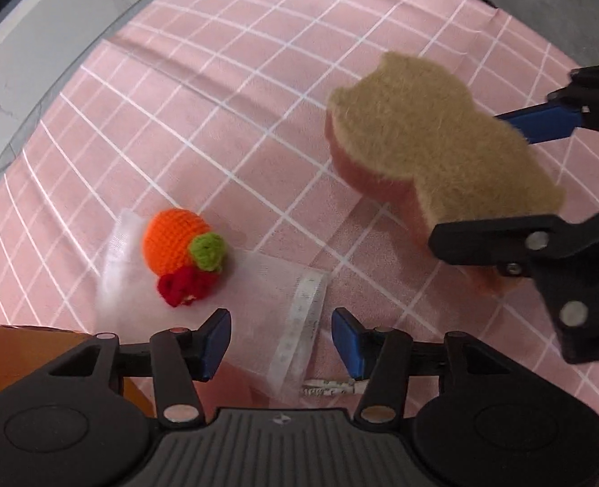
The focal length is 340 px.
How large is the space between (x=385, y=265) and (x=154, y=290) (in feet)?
0.465

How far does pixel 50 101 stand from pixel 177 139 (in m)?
1.093

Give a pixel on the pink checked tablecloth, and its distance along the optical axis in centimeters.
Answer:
(234, 93), 22.5 centimeters

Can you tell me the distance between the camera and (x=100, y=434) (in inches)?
1.88

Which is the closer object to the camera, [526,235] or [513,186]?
[526,235]

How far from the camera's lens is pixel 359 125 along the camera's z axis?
0.126m

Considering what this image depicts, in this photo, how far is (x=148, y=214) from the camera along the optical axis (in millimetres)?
212

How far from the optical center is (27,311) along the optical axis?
209 mm

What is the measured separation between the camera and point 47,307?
20.7 cm

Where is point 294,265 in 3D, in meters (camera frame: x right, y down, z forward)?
(-0.003, 0.013, 0.190)

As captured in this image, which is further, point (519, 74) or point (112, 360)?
point (519, 74)

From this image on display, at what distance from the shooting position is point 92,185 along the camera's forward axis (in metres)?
0.226

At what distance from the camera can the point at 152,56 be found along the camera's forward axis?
252mm

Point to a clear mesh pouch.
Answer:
[280,295]

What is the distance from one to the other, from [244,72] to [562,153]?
0.808 ft

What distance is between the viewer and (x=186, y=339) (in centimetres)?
10.0

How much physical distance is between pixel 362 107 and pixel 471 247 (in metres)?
0.070

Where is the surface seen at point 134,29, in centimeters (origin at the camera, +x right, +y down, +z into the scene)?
(-17.2, -22.7, 27.1)

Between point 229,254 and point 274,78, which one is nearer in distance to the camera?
point 229,254
